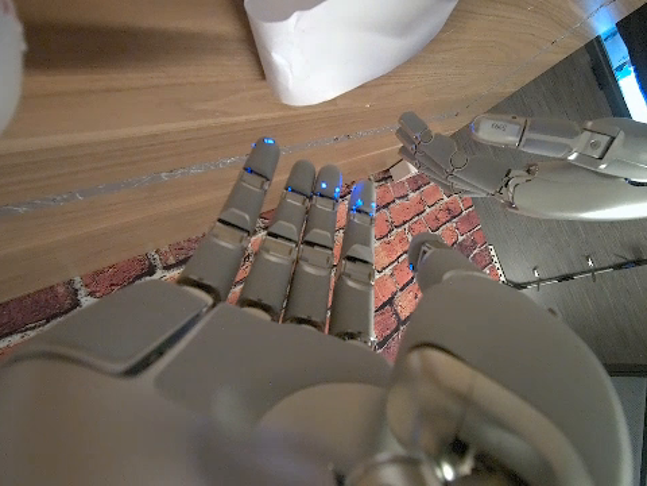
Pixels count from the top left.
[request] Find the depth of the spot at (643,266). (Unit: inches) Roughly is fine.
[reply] 59 in
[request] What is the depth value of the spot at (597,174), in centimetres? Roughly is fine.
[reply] 19 cm
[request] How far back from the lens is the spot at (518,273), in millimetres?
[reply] 2002 mm
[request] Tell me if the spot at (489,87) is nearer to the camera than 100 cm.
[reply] yes
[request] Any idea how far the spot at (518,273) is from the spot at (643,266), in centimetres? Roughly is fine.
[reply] 62 cm
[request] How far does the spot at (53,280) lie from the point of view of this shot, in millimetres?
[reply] 422 mm
